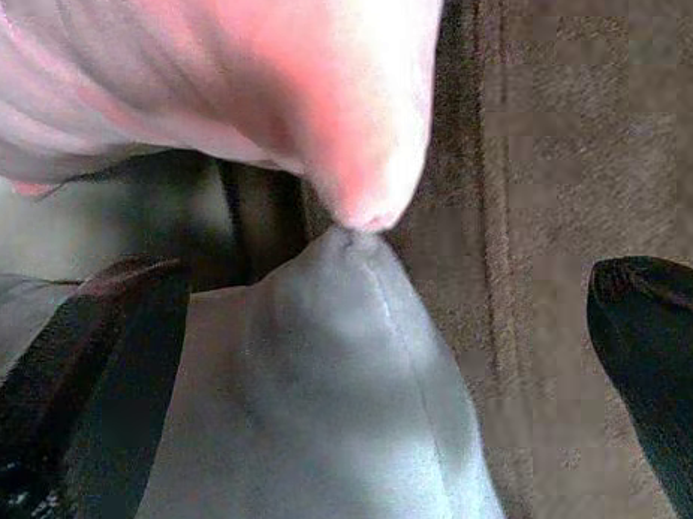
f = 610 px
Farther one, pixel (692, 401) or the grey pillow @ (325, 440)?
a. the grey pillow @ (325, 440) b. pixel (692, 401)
a.
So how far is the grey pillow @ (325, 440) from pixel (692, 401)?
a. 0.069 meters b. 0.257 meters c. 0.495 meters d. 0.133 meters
a.
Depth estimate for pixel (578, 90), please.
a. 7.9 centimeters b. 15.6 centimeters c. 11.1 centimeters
b.
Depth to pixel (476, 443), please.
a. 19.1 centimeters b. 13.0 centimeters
b.
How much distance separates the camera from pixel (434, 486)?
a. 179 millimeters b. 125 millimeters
b.
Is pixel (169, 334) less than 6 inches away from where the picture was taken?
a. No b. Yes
b.
